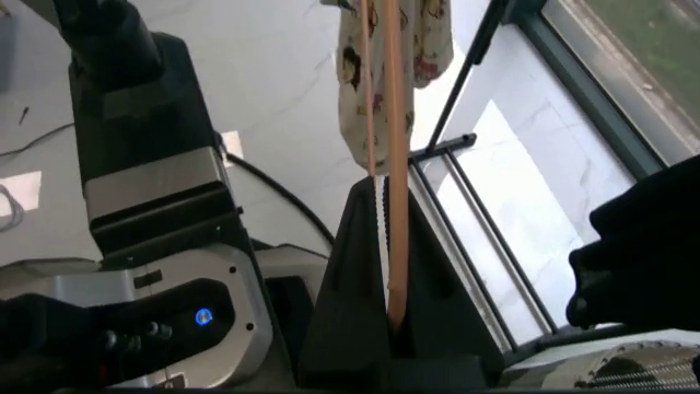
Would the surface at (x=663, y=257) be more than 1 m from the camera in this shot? Nope
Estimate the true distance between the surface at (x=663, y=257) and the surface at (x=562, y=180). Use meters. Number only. 0.668
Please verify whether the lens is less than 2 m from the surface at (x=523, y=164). Yep
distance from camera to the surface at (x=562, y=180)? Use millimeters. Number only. 1235
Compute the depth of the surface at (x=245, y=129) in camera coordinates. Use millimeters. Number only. 1294
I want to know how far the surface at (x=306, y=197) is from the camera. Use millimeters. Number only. 1192
